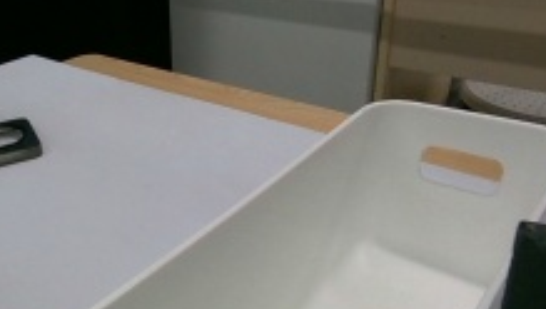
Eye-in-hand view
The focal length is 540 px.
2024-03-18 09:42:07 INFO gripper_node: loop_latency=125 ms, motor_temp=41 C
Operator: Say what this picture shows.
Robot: A white plastic bin sits on a wooden table partly covered by a white sheet, with a dark object at the left edge and another dark object at the right edge.
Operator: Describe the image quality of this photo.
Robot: The photo is rather dim and slightly soft, with fine detail lacking.
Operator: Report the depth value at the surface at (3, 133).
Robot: 0.491 meters.
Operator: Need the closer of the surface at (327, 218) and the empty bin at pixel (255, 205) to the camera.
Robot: The empty bin at pixel (255, 205).
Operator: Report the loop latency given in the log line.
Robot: 125 ms
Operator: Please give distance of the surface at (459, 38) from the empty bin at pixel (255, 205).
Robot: 1.398 meters.
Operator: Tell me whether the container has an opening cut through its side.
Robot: Yes, it does.
